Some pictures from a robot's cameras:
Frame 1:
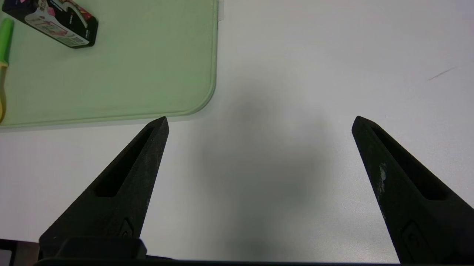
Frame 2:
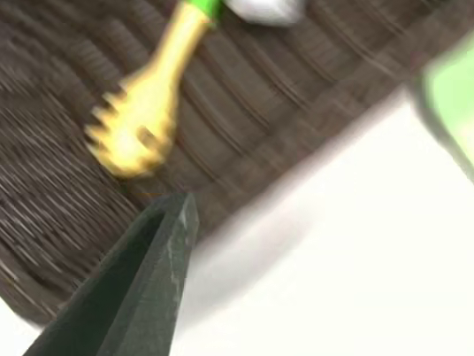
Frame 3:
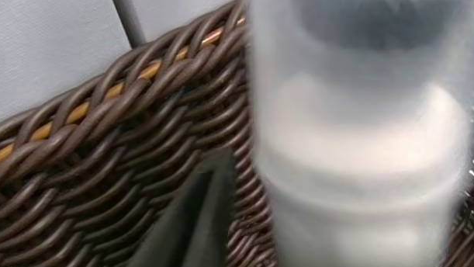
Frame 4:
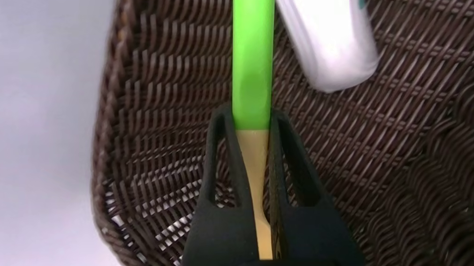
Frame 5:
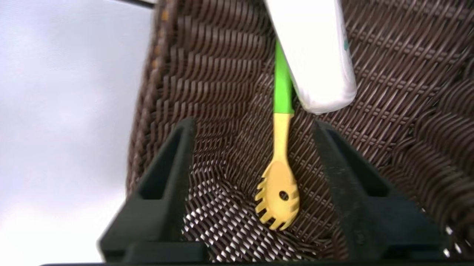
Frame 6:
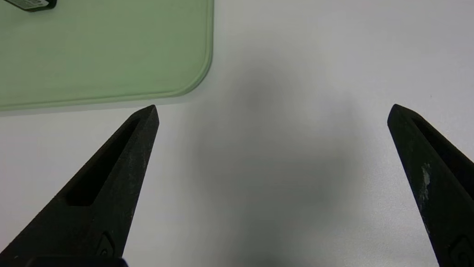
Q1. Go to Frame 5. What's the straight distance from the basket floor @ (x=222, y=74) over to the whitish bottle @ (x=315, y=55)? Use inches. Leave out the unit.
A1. 3.2

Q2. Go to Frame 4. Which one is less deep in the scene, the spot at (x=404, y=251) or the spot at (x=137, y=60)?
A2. spot at (x=404, y=251)

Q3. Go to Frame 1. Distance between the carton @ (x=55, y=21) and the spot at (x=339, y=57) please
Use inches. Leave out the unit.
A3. 11.9

